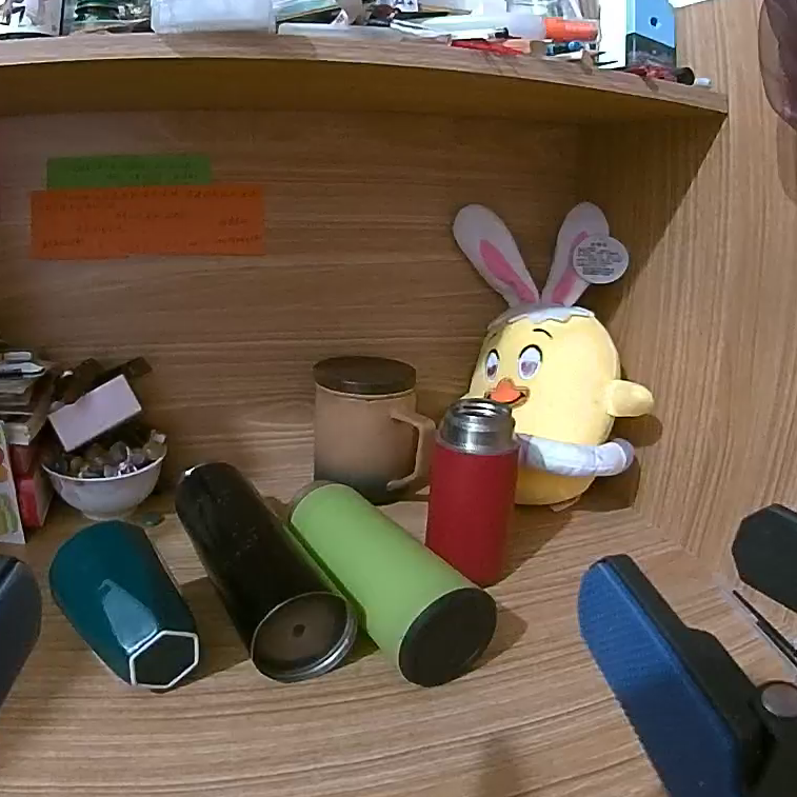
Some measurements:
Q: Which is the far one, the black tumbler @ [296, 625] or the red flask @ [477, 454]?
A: The red flask.
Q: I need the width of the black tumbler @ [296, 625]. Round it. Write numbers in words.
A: Six centimetres.
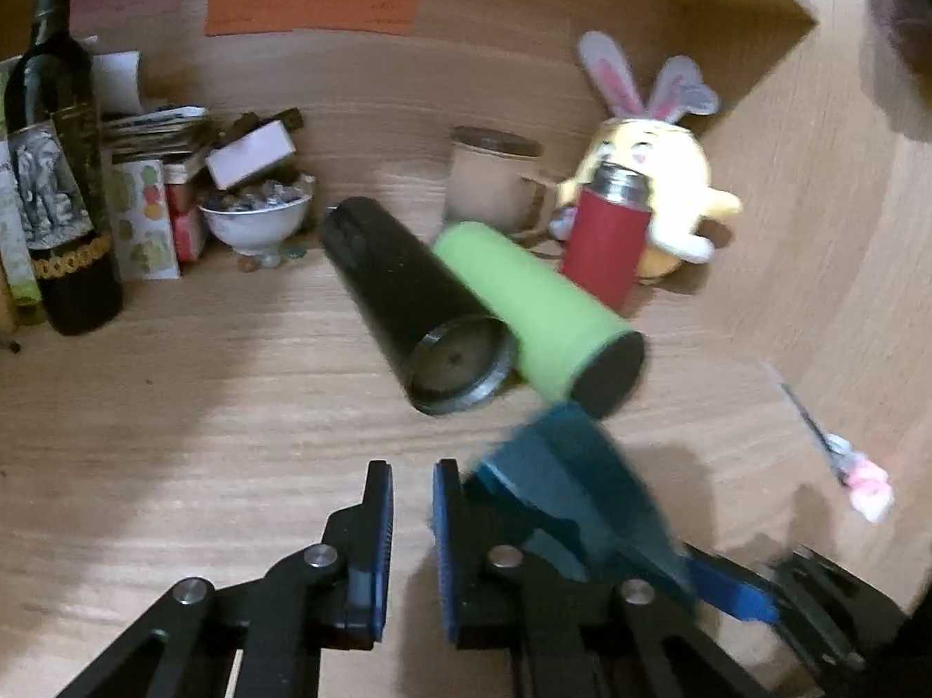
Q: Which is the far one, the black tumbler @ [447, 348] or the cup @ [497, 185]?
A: The cup.
